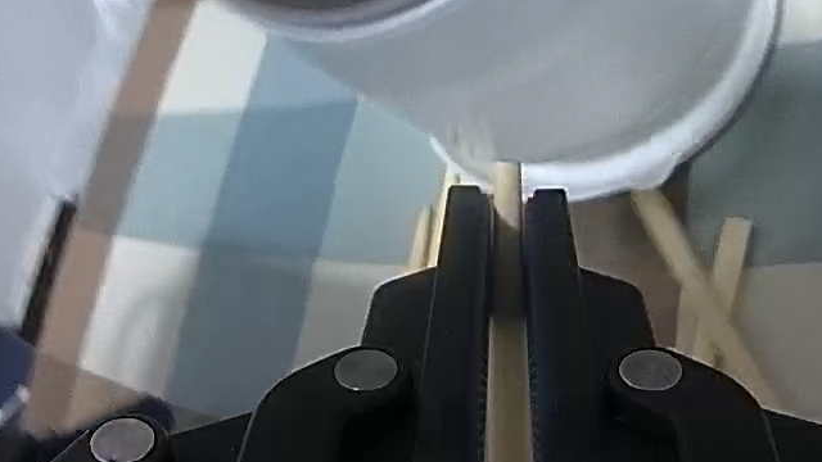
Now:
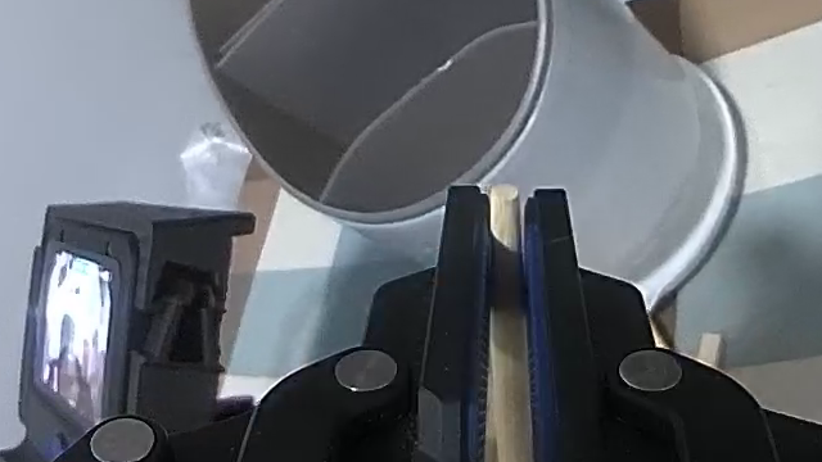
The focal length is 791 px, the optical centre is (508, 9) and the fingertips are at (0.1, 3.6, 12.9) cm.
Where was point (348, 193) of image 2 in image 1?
out of view
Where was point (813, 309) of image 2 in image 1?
out of view
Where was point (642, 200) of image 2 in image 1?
[670, 36]
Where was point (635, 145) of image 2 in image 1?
out of view
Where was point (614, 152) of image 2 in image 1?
out of view
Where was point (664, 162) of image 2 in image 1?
out of view
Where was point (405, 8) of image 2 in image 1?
out of view
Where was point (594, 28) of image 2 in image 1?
out of view
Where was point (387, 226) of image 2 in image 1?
[333, 36]
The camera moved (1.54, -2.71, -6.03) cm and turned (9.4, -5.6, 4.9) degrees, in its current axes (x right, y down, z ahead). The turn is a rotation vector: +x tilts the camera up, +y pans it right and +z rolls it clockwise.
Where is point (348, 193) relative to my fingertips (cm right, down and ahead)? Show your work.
Match in image 1: out of view, so can't triangulate
Depth by eye ~ 21.3 cm
Right of the camera ~ -4.5 cm
Down from the camera ~ 5.1 cm
From the fingertips = (right, down, depth) - fingertips = (-4.5, 5.1, 21.3) - (0.1, 3.6, 12.9) = (-4.6, 1.5, 8.4) cm
Between the fingers? no
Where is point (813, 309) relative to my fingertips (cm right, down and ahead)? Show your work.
Match in image 1: out of view, so can't triangulate
Depth by eye ~ 21.4 cm
Right of the camera ~ 9.2 cm
Down from the camera ~ 9.1 cm
From the fingertips = (right, down, depth) - fingertips = (9.2, 9.1, 21.4) - (0.1, 3.6, 12.9) = (9.1, 5.5, 8.5) cm
Between the fingers? no
